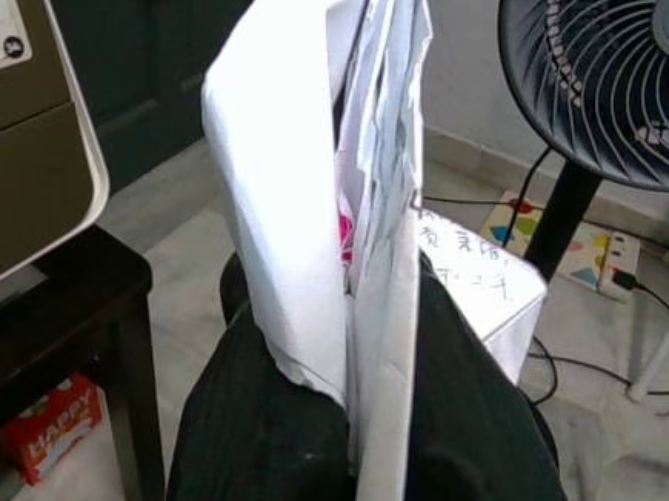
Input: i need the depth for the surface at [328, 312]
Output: Around 0.064 metres.
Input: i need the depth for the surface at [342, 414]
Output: Around 0.063 metres.
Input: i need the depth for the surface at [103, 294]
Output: Around 0.487 metres.
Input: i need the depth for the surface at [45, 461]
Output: Around 0.778 metres.
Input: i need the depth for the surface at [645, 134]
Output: Around 0.467 metres.
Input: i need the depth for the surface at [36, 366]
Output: Around 0.438 metres.
